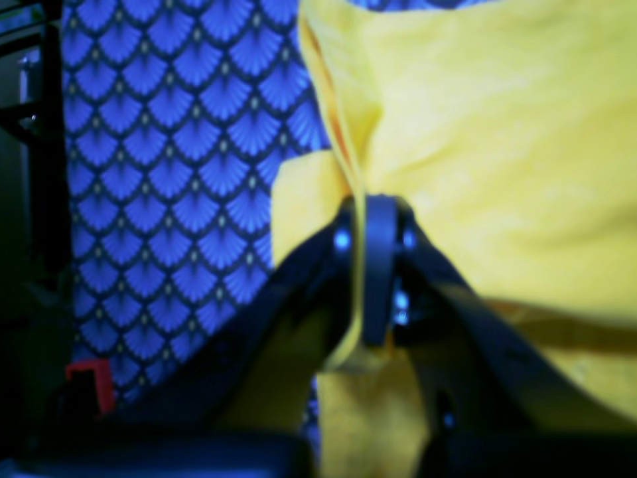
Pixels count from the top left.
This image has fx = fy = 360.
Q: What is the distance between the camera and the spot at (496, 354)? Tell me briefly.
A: It's about 6.0 centimetres away.
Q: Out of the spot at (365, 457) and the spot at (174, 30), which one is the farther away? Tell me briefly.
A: The spot at (174, 30), I'd say.
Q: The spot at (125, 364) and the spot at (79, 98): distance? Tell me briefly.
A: They're about 17.4 centimetres apart.
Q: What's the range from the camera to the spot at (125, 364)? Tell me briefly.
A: Somewhere near 24.2 centimetres.
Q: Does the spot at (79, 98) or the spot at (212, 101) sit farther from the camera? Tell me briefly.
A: Looks like the spot at (79, 98).
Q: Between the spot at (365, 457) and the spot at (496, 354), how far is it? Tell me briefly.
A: Straight line: 13.4 centimetres.
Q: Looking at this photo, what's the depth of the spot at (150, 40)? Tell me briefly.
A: The camera is 22.5 centimetres from the spot at (150, 40).
